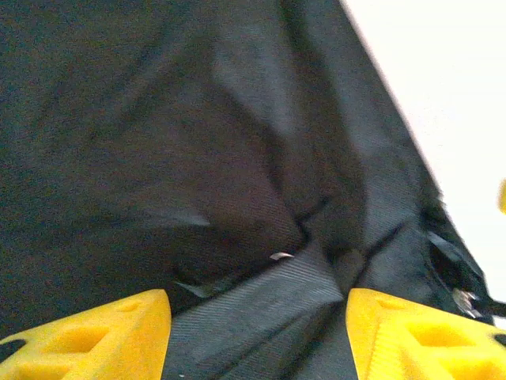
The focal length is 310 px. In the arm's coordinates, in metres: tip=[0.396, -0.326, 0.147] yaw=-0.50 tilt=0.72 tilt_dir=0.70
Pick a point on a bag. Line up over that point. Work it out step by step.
Bag: pixel (215, 153)
Spot straight below the gripper: (233, 293)
Gap right in the picture ≈ -0.009 m
Gap up in the picture ≈ 0.056 m
Picture right, in the arm's axes = (cos(yaw), sin(yaw)) = (cos(-0.50), sin(-0.50)) = (0.878, -0.479)
Picture up, in the arm's axes = (-sin(yaw), cos(yaw)) = (0.479, 0.878)
Move = gap right × picture right + gap up × picture up = -0.009 × (0.878, -0.479) + 0.056 × (0.479, 0.878) = (0.019, 0.053) m
Target = tip + move = (0.396, -0.326) + (0.019, 0.053) = (0.415, -0.273) m
Length of the move = √(0.019² + 0.053²) = 0.056 m
Lined up already (within 0.02 m)? 0.056 ≥ 0.02, so no
